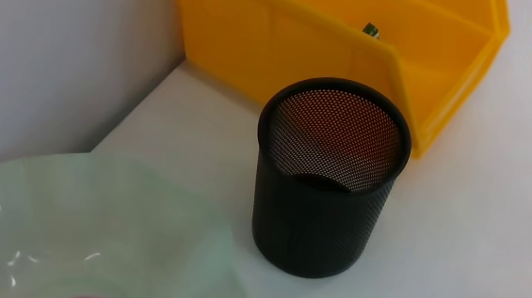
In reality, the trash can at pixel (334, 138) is 77mm wide.
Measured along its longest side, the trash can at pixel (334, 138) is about 126mm.
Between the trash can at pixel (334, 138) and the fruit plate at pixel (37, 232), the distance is 200mm.
